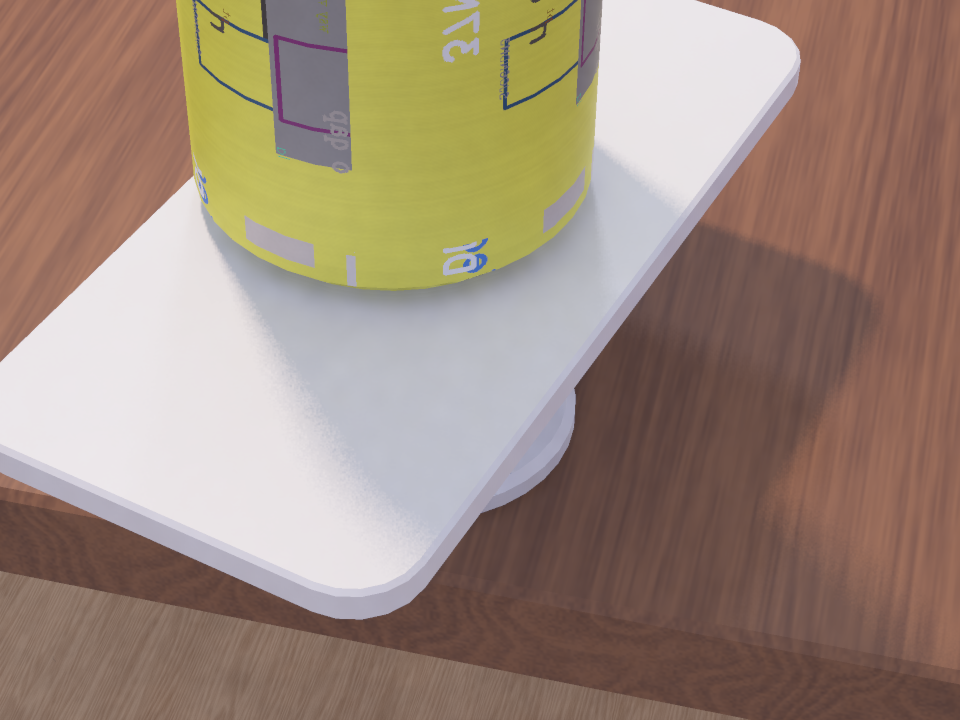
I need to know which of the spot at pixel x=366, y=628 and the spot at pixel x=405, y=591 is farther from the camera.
Of the spot at pixel x=366, y=628 and the spot at pixel x=405, y=591, the one sitting further away is the spot at pixel x=366, y=628.
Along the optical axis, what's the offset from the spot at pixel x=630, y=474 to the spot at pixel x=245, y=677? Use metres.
Compared with the spot at pixel x=630, y=474, the spot at pixel x=245, y=677 is farther from the lens by 0.97 m.
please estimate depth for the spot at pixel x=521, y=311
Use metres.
From where the picture was taken, the spot at pixel x=521, y=311 is about 0.43 m away.
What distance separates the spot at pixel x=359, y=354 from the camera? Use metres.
In this image, the depth of the spot at pixel x=359, y=354 is roughly 0.42 m.
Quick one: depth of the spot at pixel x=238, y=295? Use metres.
Seen from the camera, the spot at pixel x=238, y=295 lies at a depth of 0.43 m.
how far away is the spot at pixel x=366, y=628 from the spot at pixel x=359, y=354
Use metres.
A straight line from the spot at pixel x=359, y=354 to the spot at pixel x=366, y=628 would be 0.08 m long.
